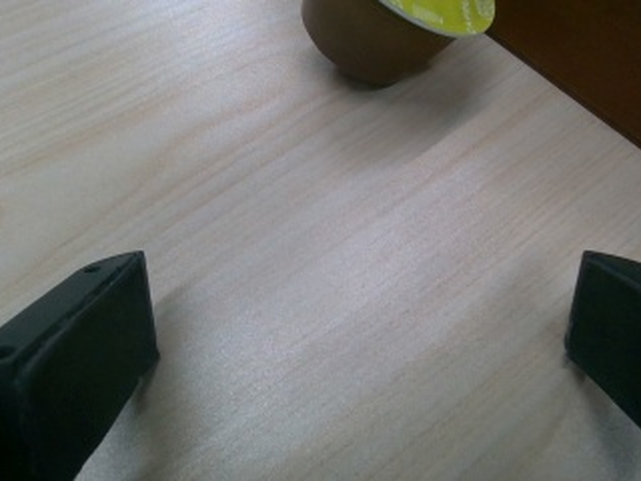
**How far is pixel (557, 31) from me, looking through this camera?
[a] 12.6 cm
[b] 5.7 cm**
a

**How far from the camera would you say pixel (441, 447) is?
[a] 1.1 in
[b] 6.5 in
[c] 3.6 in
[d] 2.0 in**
c

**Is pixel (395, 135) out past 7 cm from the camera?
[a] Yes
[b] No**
a

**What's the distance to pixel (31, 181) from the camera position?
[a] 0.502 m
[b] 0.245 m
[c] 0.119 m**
c

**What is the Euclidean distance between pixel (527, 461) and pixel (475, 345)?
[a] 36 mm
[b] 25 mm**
b

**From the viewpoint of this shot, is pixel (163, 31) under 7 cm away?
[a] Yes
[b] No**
b

